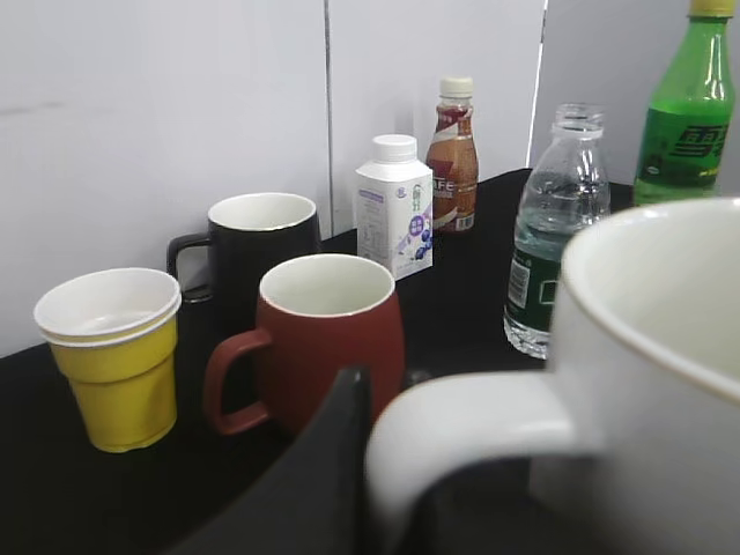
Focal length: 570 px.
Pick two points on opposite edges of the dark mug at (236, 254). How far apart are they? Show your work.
Physical size ≈ 11.6 cm
Opposite edges: (195, 302), (290, 194)
Size in the image = √((290 − 195)² + (302 − 194)²) = 144 px
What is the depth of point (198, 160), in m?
0.467
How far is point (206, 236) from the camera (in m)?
0.418
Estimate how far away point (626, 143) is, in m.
0.776
